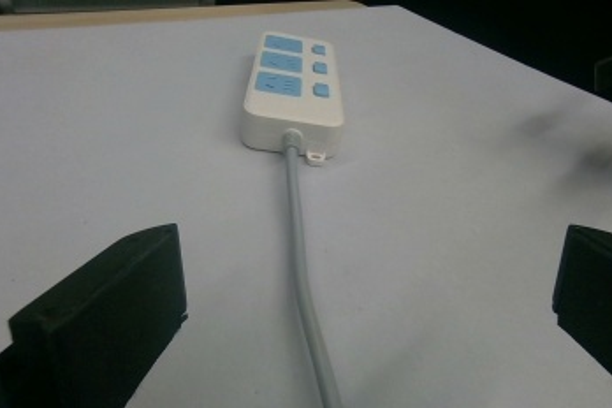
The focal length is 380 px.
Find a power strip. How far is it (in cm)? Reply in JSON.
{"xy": [294, 111], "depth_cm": 26.7}
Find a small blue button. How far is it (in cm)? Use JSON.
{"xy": [319, 88], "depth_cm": 29.7}
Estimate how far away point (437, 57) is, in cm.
49.3
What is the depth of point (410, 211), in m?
0.260
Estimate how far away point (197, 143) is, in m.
0.266
